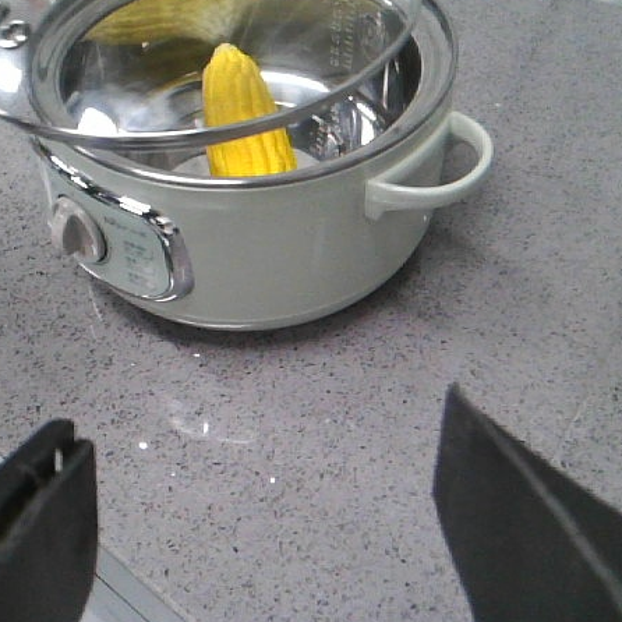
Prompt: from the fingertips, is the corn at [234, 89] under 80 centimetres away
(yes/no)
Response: yes

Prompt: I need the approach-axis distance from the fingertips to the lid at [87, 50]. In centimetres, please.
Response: approximately 33.9 centimetres

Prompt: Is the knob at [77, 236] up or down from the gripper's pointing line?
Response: down

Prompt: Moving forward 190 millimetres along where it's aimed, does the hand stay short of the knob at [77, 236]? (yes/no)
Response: yes

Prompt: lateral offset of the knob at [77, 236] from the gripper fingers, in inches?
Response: left by 3.7 inches

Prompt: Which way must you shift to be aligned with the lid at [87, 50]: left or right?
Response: left

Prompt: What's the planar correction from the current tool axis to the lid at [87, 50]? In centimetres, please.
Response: left by 10.3 centimetres and up by 5.2 centimetres

